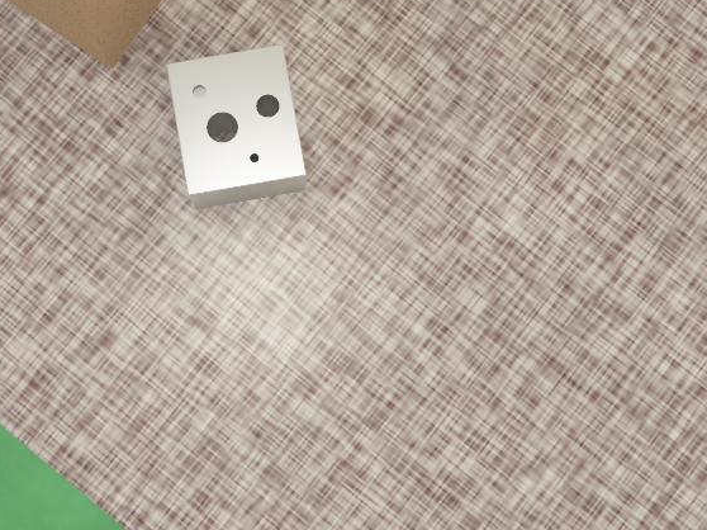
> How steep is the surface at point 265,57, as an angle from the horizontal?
0 degrees
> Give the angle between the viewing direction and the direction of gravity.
7 degrees
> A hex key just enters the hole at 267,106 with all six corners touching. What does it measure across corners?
0.01 m
